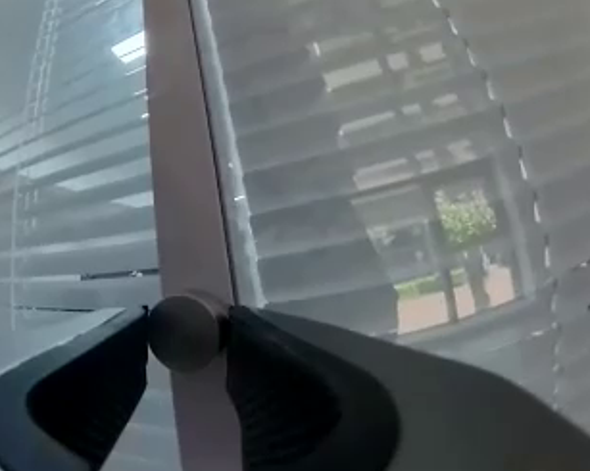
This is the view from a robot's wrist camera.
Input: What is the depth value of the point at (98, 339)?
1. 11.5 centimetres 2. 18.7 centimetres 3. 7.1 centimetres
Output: 3
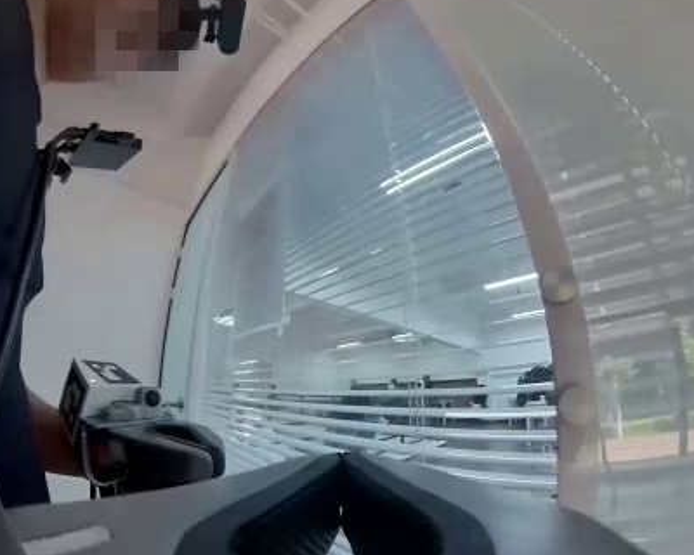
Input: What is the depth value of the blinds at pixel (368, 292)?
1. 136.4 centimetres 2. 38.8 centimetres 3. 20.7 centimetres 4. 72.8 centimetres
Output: 2
